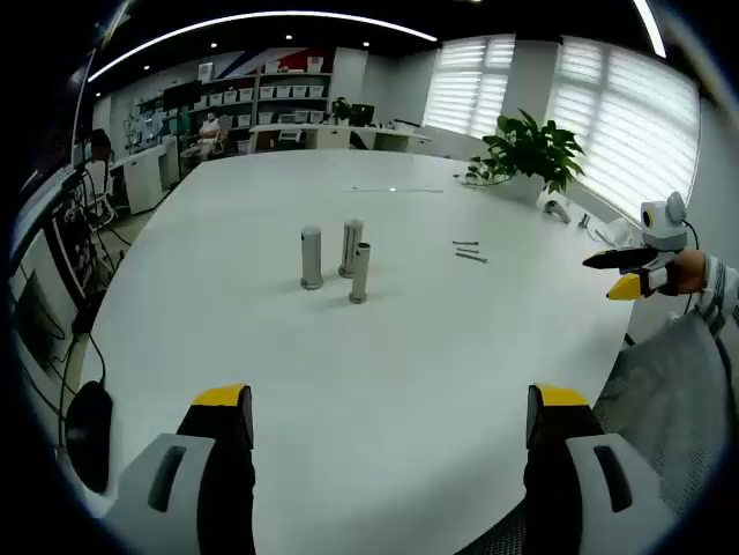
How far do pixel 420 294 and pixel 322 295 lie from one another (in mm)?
107

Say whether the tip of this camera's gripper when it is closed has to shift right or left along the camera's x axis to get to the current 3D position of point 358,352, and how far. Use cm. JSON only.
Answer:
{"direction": "left", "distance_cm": 2.6}

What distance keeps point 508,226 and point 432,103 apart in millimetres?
4114

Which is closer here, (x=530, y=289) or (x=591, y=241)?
(x=530, y=289)

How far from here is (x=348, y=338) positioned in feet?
0.686

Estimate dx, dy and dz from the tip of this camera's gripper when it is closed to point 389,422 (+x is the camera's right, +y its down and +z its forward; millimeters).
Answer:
(0, 41, 39)

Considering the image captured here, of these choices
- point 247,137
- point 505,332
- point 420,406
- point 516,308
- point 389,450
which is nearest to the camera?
point 389,450

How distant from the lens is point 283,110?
372.7cm

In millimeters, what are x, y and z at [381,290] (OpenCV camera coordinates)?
(-4, 9, 266)

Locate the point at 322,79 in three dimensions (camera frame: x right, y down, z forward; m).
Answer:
(-1.280, -4.178, 3.617)

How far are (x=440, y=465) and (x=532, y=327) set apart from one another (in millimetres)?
199

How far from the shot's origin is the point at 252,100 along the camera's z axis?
10.640ft

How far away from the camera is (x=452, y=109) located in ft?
9.854

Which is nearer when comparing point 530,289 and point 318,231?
point 318,231

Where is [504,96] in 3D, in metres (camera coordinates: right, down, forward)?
(1.470, -2.299, 2.104)

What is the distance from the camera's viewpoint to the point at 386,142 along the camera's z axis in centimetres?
344.7

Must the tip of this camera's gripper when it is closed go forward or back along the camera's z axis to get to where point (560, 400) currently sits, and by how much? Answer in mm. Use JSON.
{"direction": "back", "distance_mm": 39}

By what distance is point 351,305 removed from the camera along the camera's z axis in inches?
9.49

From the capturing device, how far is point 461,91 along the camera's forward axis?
2.733 metres

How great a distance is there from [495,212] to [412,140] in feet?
9.514

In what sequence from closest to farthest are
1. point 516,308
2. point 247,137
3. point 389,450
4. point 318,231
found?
point 389,450 < point 318,231 < point 516,308 < point 247,137

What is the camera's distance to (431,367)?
0.197 meters

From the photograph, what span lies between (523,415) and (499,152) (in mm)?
895

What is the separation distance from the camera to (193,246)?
0.274 meters

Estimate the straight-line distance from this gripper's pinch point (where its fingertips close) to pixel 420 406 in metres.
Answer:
0.067

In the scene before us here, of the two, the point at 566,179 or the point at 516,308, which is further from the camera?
the point at 566,179

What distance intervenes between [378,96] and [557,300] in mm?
5925
